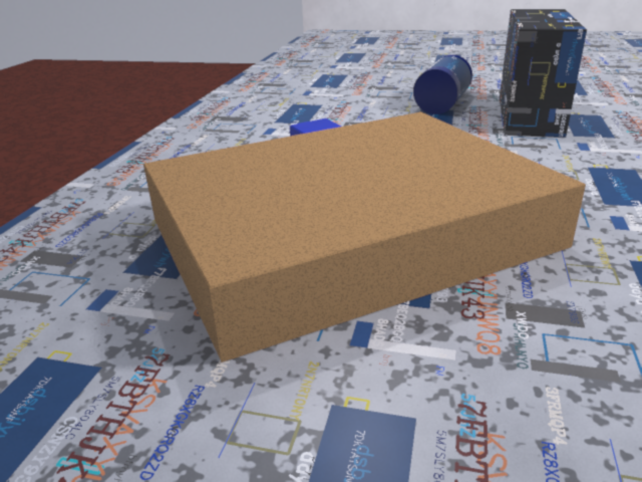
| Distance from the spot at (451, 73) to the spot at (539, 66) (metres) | 0.110 m |
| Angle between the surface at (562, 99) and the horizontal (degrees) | 90° |
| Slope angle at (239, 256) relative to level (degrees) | 0° |
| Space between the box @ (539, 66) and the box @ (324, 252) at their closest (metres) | 0.120 m |
